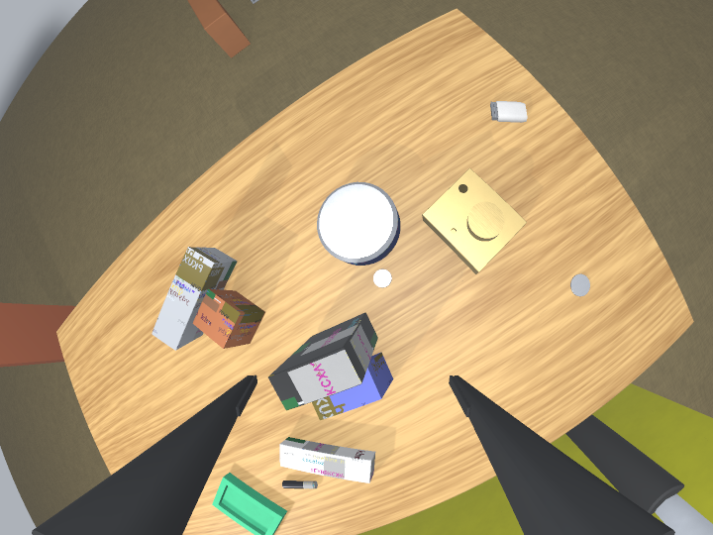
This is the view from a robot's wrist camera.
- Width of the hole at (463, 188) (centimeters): 1.0
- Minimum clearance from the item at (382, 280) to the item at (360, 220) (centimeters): 0.8
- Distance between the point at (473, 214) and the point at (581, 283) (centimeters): 14.7
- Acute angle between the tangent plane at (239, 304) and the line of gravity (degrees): 1
